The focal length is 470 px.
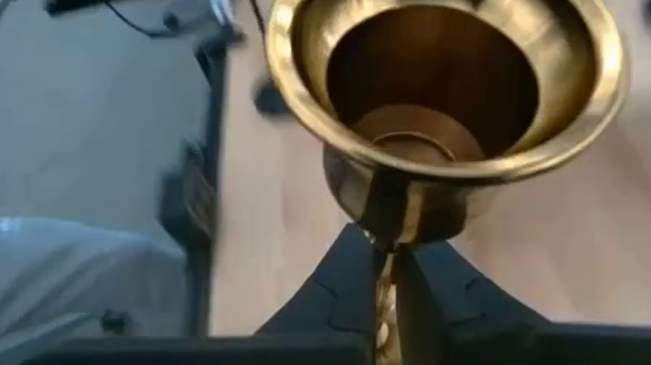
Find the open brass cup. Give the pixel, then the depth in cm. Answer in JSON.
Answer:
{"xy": [446, 47], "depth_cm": 8.8}

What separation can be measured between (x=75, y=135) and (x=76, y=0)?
1.279m

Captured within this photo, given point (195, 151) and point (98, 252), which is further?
point (98, 252)

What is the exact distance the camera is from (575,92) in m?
0.070

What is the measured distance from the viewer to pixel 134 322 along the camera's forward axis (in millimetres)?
881

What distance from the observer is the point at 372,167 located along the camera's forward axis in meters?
0.065

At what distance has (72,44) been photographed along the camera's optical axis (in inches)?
87.06

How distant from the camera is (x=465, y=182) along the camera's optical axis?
0.208 feet

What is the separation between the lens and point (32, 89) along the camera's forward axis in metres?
2.046

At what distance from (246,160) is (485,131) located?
1.157 feet

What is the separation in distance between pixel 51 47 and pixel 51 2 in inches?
73.41

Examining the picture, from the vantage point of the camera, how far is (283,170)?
41.2cm

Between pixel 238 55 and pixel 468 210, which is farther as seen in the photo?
pixel 238 55

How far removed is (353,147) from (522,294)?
28.3 cm

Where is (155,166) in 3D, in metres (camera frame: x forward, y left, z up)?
(1.600, 0.576, 0.056)

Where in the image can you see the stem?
(385,316)

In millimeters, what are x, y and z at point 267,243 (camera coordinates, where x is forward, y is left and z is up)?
(368, 45, -47)

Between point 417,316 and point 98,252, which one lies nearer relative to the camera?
point 417,316

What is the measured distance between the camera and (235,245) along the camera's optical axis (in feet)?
1.223
